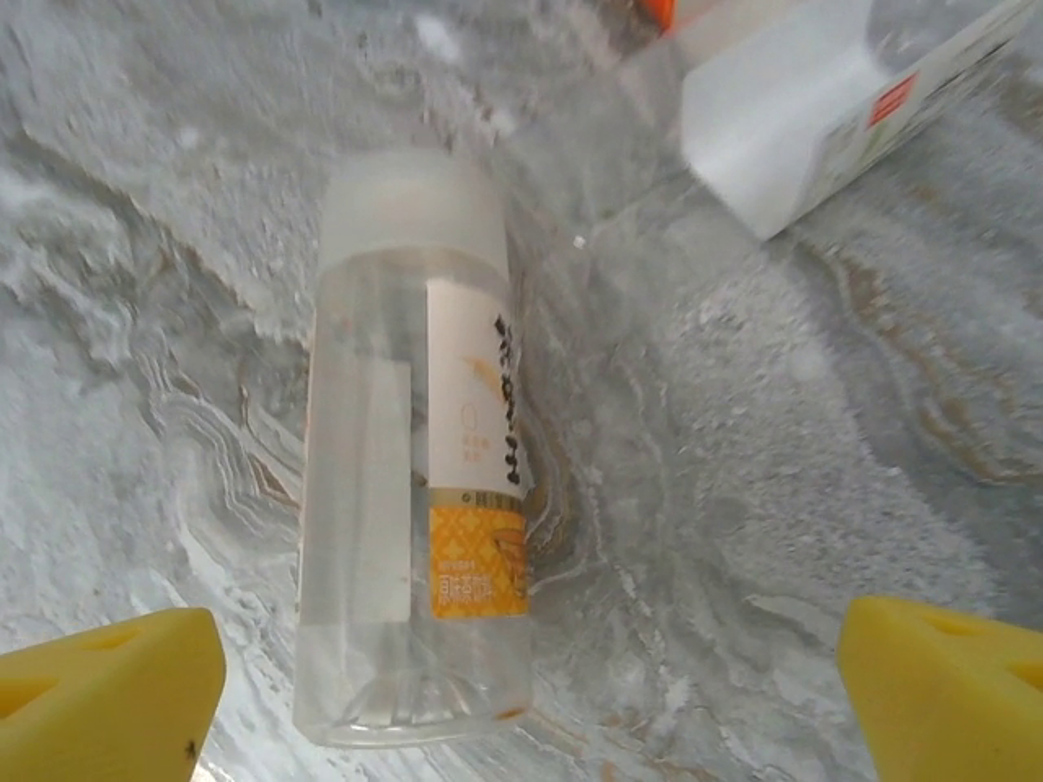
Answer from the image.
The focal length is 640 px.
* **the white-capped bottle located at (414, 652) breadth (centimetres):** 5
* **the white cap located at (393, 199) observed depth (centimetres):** 18
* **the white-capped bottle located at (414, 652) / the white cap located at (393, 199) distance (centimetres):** 12
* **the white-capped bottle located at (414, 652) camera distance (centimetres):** 14
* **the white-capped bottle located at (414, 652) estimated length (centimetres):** 16
